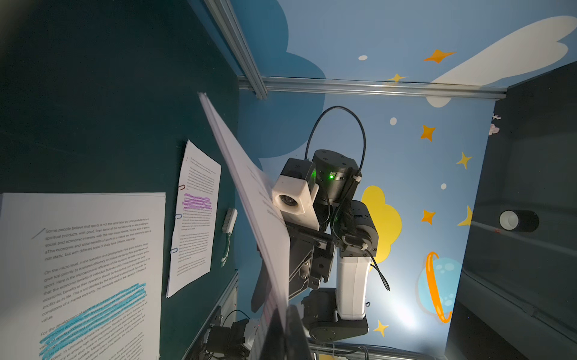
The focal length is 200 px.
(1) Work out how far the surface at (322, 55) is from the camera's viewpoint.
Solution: 57.3 centimetres
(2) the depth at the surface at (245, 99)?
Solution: 76.5 centimetres
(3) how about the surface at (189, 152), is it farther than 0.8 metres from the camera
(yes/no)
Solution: No
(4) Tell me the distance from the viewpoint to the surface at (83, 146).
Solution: 22.2 centimetres
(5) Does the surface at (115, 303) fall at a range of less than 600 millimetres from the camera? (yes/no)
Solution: Yes
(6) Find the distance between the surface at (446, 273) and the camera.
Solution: 81.7 centimetres
